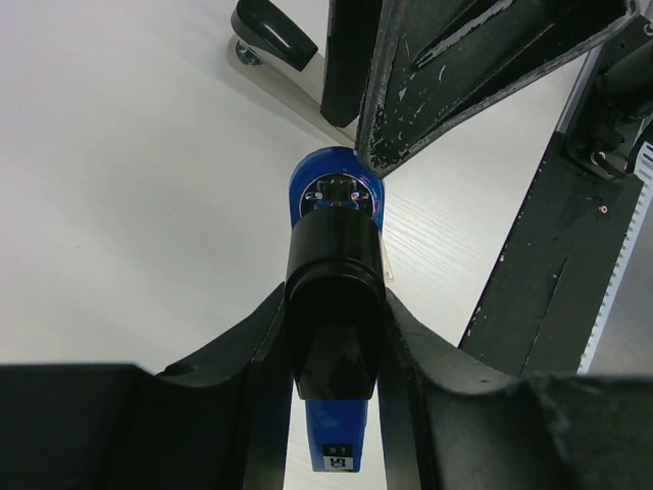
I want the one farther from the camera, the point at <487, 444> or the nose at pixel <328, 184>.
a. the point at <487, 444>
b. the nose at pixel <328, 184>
b. the nose at pixel <328, 184>
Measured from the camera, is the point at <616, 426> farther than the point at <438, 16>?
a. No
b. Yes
a. No
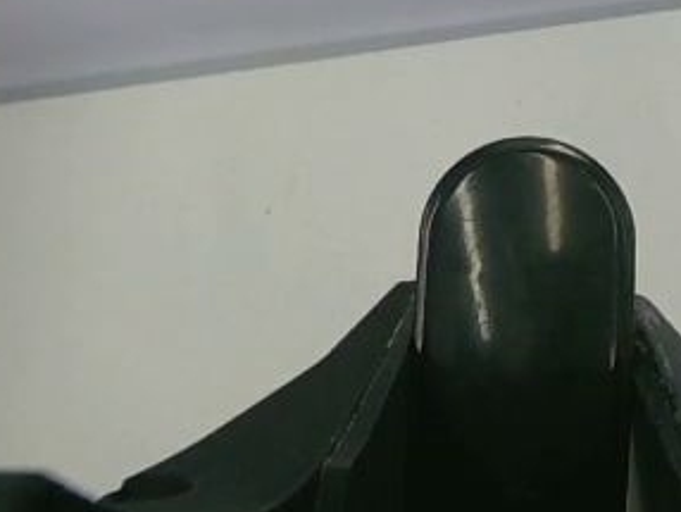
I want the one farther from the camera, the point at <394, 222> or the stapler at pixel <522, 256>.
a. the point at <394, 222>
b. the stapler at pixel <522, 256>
a. the point at <394, 222>
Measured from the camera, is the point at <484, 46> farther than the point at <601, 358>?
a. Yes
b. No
a. Yes
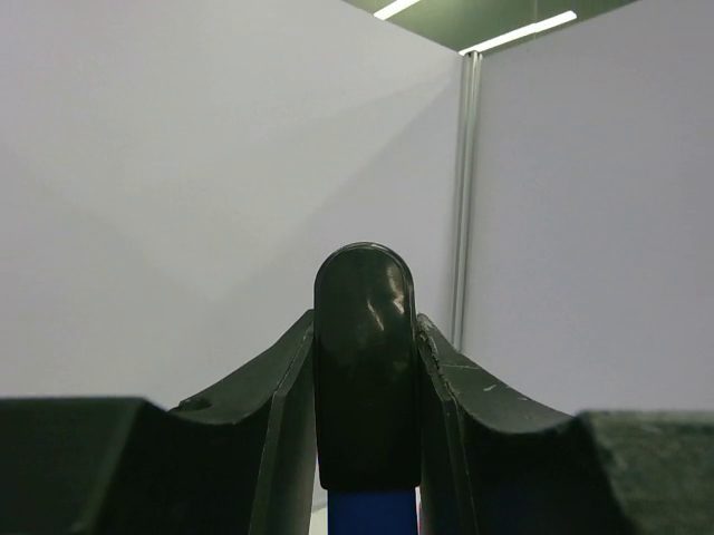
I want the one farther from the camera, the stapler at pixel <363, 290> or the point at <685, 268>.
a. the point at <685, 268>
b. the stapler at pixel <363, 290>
a. the point at <685, 268>
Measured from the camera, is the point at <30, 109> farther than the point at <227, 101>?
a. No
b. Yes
a. No
